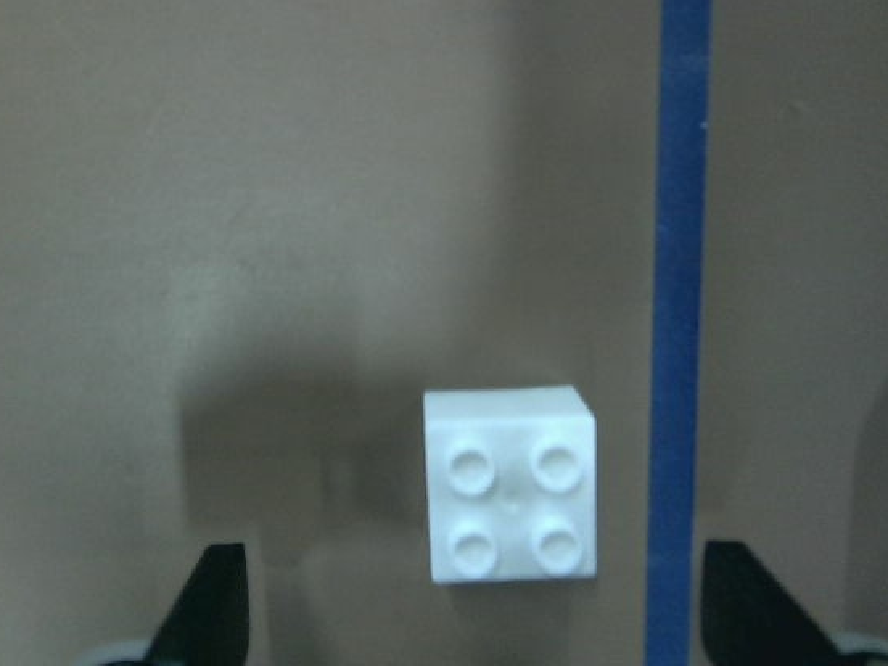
[request] fingers -> the block at (512, 486): lateral, vertical, depth, in cm? Format: JSON Use signs: + is right and up and forward.
[reply] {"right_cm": 0.6, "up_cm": 1.8, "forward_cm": -0.9}
